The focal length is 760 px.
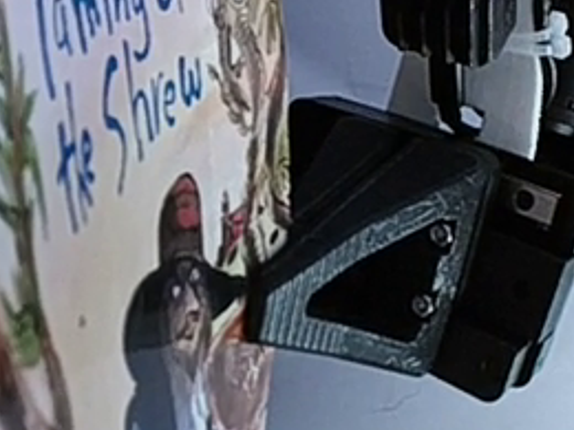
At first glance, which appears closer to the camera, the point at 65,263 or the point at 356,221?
the point at 65,263

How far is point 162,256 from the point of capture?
0.11m

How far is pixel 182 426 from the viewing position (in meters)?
0.12

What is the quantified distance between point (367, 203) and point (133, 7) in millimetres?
103

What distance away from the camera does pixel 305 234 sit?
0.18 meters

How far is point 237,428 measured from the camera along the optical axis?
169 millimetres

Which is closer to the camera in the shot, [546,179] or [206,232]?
[206,232]

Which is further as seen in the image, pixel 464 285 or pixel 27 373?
pixel 464 285

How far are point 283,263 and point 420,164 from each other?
0.05m

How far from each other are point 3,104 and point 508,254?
17.8cm

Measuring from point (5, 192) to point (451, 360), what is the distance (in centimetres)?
17.7

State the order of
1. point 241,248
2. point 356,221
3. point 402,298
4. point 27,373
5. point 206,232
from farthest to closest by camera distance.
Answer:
1. point 402,298
2. point 356,221
3. point 241,248
4. point 206,232
5. point 27,373

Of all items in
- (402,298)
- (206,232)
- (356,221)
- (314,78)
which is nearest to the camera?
(206,232)

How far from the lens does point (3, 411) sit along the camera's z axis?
6.1 centimetres

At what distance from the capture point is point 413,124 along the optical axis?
0.744ft

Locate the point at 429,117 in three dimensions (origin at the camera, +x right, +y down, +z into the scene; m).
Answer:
(0.046, -0.031, 0.240)

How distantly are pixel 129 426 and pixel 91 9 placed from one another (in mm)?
54

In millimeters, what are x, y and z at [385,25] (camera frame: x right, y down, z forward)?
(29, -53, 212)

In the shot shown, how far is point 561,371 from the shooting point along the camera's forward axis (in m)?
0.64

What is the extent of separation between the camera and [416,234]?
205 mm

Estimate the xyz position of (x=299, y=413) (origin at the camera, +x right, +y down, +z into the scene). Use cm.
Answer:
(1.4, 17.1, 64.5)

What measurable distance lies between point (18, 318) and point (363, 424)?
61.3 centimetres

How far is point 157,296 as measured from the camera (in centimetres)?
11.1
